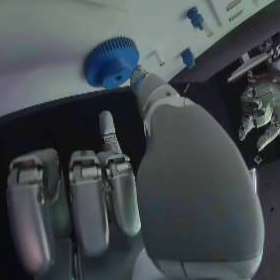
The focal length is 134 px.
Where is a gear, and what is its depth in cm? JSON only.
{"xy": [113, 61], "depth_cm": 11.5}
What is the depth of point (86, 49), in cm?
10.1
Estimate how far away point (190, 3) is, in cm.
10.5
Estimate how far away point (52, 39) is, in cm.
7.0
